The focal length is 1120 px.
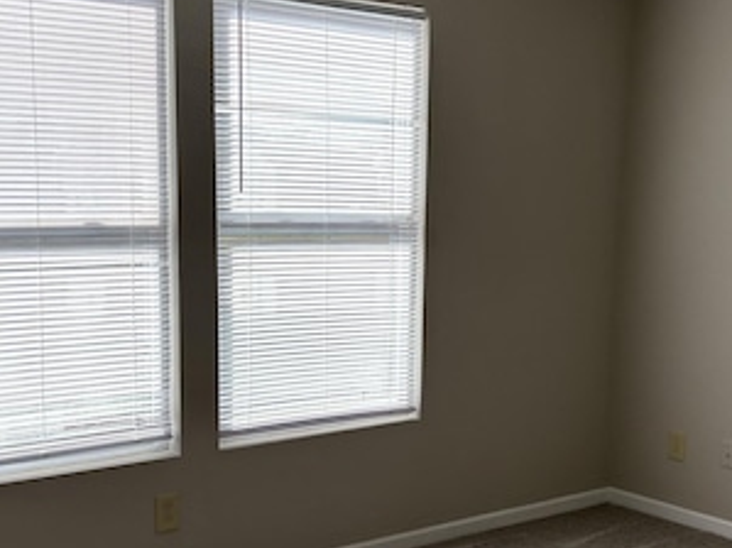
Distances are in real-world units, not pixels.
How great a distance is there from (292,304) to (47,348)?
2.84 feet

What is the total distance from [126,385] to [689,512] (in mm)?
2410

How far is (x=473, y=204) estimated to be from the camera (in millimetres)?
4325

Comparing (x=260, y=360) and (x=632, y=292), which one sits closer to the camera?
(x=260, y=360)

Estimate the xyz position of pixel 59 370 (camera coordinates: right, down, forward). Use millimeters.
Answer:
(-923, 296, 3434)

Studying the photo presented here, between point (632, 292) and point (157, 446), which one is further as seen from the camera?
point (632, 292)

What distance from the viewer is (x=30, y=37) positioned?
332cm

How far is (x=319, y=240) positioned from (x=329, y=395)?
0.56 metres

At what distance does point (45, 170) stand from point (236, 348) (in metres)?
0.85

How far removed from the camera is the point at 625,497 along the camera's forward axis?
4820 millimetres

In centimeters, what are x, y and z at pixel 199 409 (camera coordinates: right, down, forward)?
(-54, 45, 368)

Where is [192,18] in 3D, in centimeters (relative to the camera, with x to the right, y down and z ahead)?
(-53, -79, 357)

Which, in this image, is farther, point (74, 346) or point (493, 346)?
point (493, 346)

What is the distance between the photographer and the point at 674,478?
15.2 ft

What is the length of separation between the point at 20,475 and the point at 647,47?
301 centimetres

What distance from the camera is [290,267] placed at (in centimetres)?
388

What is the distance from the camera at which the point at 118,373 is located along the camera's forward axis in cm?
355

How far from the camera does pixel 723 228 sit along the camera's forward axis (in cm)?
442

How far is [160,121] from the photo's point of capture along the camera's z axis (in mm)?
3564

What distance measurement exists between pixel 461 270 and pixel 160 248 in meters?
1.24

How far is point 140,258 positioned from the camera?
357cm
